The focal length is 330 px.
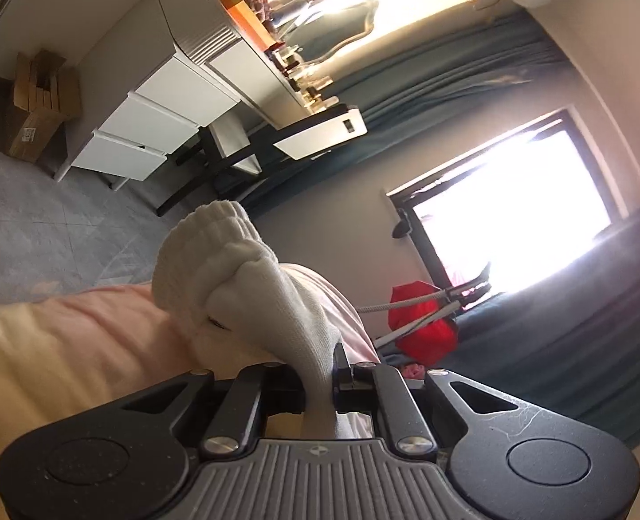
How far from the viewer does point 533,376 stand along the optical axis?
1560mm

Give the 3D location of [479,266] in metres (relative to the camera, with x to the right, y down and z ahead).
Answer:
(0.962, 0.036, 1.864)

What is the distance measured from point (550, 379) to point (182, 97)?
2237 mm

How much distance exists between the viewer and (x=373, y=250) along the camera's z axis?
1977 mm

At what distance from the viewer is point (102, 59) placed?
804 millimetres

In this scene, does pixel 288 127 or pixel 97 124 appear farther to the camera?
pixel 288 127

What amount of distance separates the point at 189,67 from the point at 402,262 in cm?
153.4

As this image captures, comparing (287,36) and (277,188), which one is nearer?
(287,36)

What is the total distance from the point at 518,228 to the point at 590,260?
52.4 cm

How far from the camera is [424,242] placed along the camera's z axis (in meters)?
1.914

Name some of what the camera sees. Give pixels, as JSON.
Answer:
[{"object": "bed", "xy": [51, 360]}, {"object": "white sock", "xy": [246, 280]}]

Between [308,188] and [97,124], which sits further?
[308,188]

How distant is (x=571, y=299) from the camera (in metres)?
1.523

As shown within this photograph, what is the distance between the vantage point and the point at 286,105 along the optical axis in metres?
1.234

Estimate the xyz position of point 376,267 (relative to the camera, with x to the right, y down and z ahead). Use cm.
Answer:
(33.3, 4.3, 196.3)

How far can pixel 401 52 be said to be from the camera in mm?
1872

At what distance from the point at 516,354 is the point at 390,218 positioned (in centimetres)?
109.9

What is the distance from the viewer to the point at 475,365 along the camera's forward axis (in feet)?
5.450
